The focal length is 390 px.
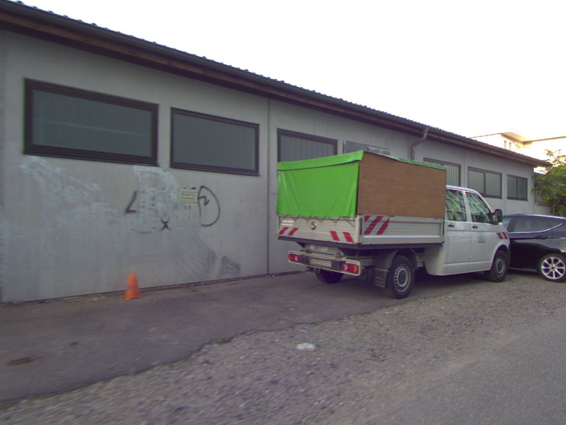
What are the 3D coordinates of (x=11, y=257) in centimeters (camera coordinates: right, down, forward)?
(-369, 60, 540)

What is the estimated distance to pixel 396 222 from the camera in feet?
19.4

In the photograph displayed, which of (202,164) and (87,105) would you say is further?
(202,164)

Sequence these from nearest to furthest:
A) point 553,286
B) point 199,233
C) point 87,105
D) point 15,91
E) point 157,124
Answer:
1. point 15,91
2. point 87,105
3. point 157,124
4. point 199,233
5. point 553,286

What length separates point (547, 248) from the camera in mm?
8568

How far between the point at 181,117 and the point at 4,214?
3.04m

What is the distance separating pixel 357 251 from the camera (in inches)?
232

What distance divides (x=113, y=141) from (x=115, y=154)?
0.19 m

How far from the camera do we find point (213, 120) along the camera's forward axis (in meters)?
7.37

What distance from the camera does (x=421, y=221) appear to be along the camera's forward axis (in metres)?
6.36

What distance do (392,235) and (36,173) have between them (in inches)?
205

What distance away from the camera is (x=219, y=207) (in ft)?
24.4

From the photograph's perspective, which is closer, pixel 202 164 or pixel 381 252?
pixel 381 252

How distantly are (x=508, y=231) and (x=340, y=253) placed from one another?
4.55 meters

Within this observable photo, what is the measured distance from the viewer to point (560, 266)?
8410 mm

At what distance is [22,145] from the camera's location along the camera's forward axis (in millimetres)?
5493

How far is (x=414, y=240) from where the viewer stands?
244 inches

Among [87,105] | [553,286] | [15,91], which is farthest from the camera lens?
[553,286]

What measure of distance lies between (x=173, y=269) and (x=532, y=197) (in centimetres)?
1740

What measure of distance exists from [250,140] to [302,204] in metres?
2.16

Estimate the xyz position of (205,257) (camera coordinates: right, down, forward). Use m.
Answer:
(-1.42, 0.81, 7.24)

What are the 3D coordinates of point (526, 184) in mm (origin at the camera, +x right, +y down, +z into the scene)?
(11123, -1239, 17509)

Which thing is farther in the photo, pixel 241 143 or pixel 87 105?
pixel 241 143
